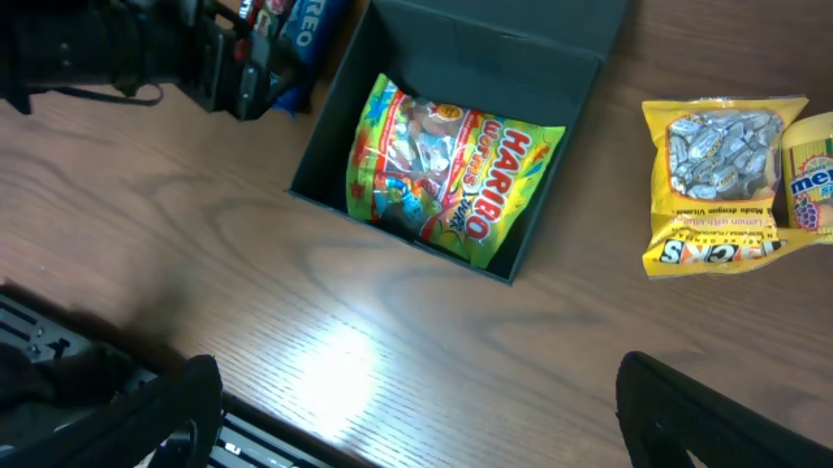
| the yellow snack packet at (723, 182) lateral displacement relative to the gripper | 233 mm right |
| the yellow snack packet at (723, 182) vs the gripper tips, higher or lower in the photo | higher |
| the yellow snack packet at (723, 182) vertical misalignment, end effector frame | 26 mm down |
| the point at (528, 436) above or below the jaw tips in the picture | below |
